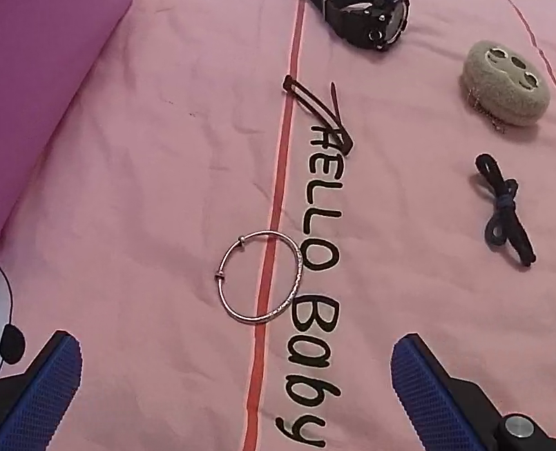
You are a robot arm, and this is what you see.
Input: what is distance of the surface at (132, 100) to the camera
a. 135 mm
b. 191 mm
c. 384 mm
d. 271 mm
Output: d.
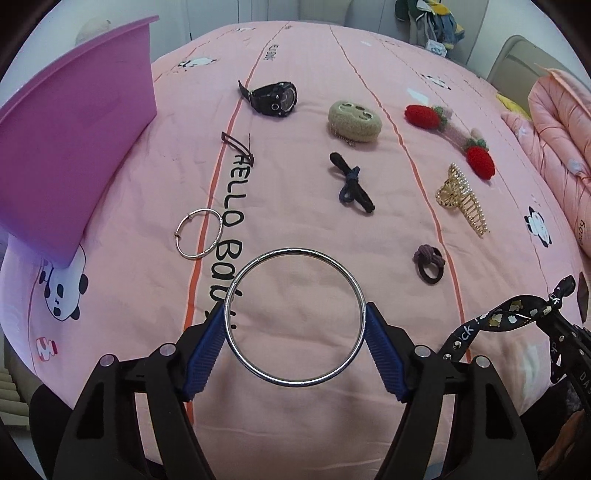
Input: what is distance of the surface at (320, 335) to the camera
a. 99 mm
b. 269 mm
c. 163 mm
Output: c.
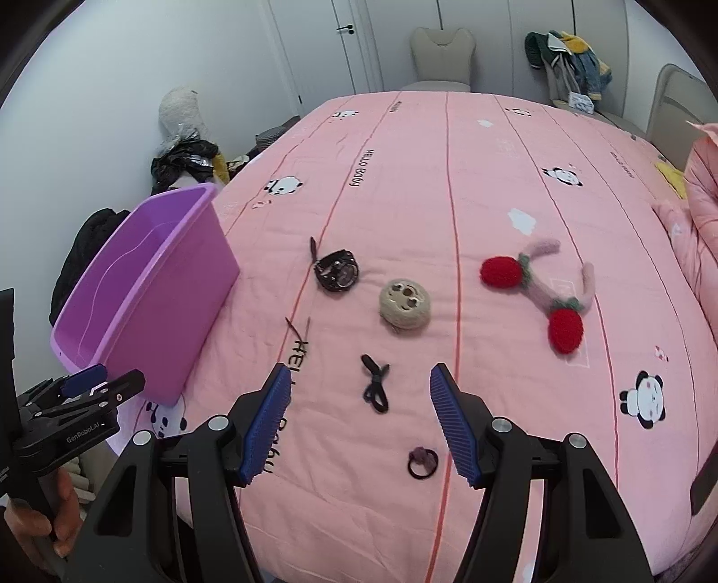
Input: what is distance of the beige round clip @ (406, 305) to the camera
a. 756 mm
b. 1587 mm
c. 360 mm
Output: c.
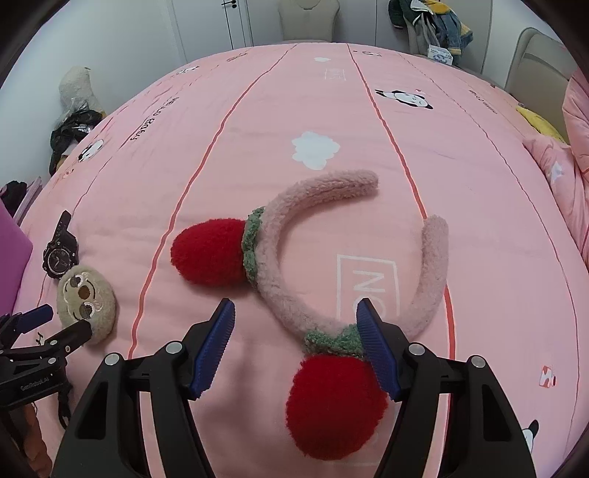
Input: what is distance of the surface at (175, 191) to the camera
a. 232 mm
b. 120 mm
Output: a.
